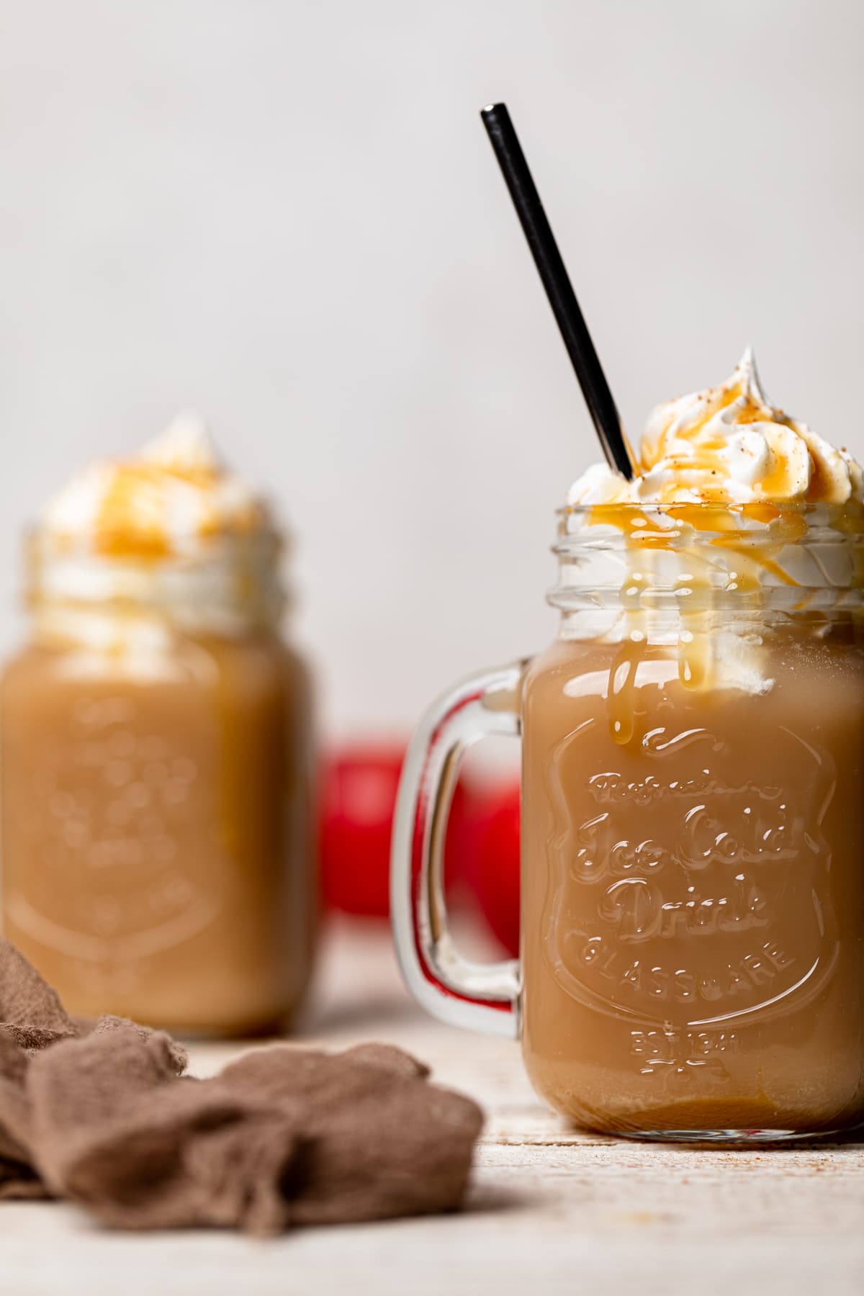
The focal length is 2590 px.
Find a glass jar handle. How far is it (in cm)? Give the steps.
Position in the image: (426, 858)
Endpoints: (447, 1022), (452, 690)
Apparent size = √((452 − 447)² + (1022 − 690)²) = 332 px
Real size ≈ 7.4 cm
Distance = focal length × real size / apparent size = 2590 × 7.4 / 332 = 57.7 cm
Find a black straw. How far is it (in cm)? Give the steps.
Position in the image: (559, 288)
Endpoints: (491, 106), (628, 479)
Apparent size = √((628 − 491)² + (479 − 106)²) = 397 px
Real size ≈ 8.3 cm
Distance = focal length × real size / apparent size = 2590 × 8.3 / 397 = 54.1 cm
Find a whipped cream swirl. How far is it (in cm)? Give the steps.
Position in the image: (154, 546)
Endpoints: (30, 567), (276, 528)
Apparent size = √((276 − 30)² + (567 − 528)²) = 249 px
Real size ≈ 6.4 cm
Distance = focal length × real size / apparent size = 2590 × 6.4 / 249 = 66.6 cm
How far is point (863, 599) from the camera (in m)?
0.54
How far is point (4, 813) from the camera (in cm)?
66.9
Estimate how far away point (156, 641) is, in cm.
65.8
